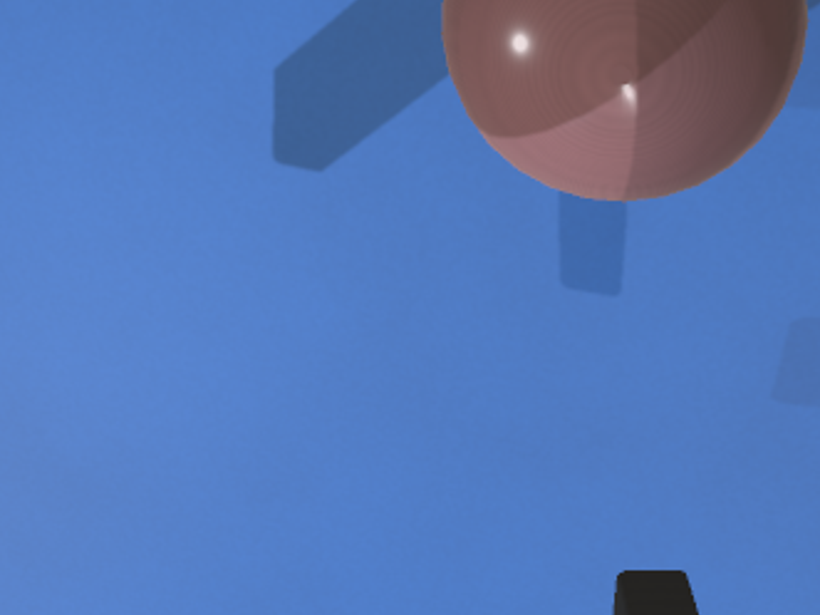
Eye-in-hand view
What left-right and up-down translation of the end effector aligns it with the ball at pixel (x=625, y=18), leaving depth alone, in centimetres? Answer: 3.0 cm to the right and 5.5 cm up.
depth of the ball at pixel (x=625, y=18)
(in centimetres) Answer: Somewhere near 9.7 cm.
